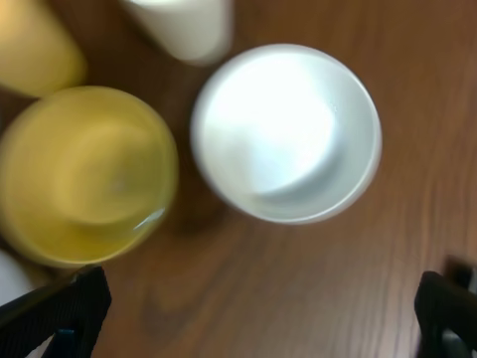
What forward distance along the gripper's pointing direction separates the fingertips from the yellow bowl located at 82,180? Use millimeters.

roughly 161 mm

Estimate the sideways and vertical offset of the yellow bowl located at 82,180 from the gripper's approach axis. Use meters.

left 0.141 m / down 0.038 m

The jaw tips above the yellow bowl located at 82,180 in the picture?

no

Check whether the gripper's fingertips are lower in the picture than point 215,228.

yes

